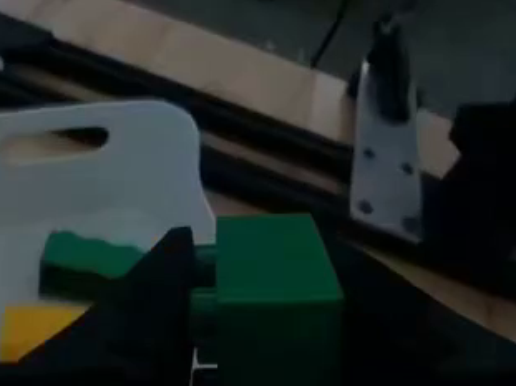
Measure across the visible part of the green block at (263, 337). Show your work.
True size ≈ 1.7 cm
Opposite edges: (219, 337), (339, 337)
Apparent size = 339 - 219 = 120 px
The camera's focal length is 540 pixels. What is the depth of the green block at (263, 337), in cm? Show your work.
Distance = focal length · true size / apparent size = 540 · 1.7 / 120 = 7.7 cm
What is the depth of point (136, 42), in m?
0.448
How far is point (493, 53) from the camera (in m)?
2.221
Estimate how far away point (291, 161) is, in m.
0.377
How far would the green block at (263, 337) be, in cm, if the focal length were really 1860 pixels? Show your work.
Distance = focal length · true size / apparent size = 1860 · 1.7 / 120 = 26.4 cm
